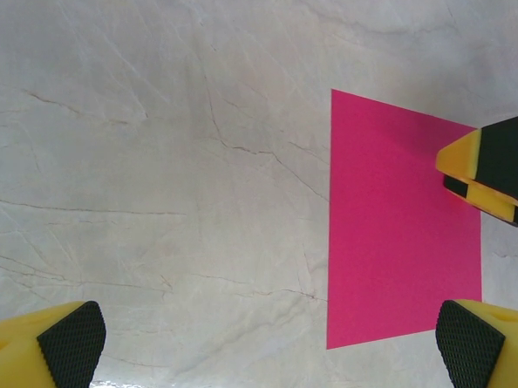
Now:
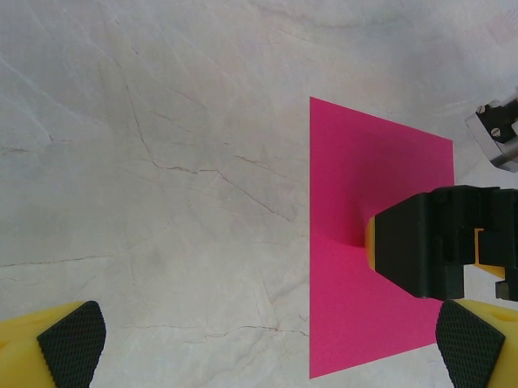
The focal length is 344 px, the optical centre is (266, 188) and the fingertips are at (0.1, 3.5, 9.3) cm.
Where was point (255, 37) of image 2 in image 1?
[312, 40]
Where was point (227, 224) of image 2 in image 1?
[277, 200]
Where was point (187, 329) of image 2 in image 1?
[238, 283]
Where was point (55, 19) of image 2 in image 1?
[155, 20]
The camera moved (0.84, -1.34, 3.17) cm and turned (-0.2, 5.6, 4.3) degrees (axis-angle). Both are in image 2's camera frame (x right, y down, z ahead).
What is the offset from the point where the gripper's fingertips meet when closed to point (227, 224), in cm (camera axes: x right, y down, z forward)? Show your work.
Same point in image 1: (277, 200)
Lens distortion: small
Without the rotation = (277, 200) rotated by (0.2, -5.6, -4.3) degrees = (244, 199)
Shift in y = 199 - 224 = -25 px
Pixels from centre = 199 - 188 = 11 px
Depth = (focal length * move down - pixels from centre * move ahead) / shift = (344 * (-1.34) - 11 * 3.17) / (-25) = (-460.96 - 34.87) / (-25) = -495.83 / (-25) = 19.8 cm
Right of the camera = (x - centre x) * depth / focal length = (227 - 266) * 19.8 / 344 = -2.2 cm
Down from the camera = (y - centre y) * depth / focal length = (224 - 188) * 19.8 / 344 = 2.1 cm
Offset = (right, down, depth) - fingertips = (-2.2, 2.1, 19.8) - (0.1, 3.5, 9.3) = (-2.3, -1.4, 10.5) cm
Would closing now pinch that exact spot? no
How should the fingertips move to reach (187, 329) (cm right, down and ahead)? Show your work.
Same point in image 1: (238, 283)
Lens distortion: small
Without the rotation = (238, 283) rotated by (0.2, -5.6, -4.3) degrees = (211, 286)
Shift in y = 286 - 329 = -43 px
Pixels from centre = 286 - 188 = 98 px
Depth = (focal length * move down - pixels from centre * move ahead) / shift = (344 * (-1.34) - 98 * 3.17) / (-43) = (-460.96 - 310.66) / (-43) = -771.62 / (-43) = 17.9 cm
Right of the camera = (x - centre x) * depth / focal length = (187 - 266) * 17.9 / 344 = -4.1 cm
Down from the camera = (y - centre y) * depth / focal length = (329 - 188) * 17.9 / 344 = 7.3 cm
Offset = (right, down, depth) - fingertips = (-4.1, 7.3, 17.9) - (0.1, 3.5, 9.3) = (-4.2, 3.8, 8.6) cm
Would closing now pinch that exact spot? no
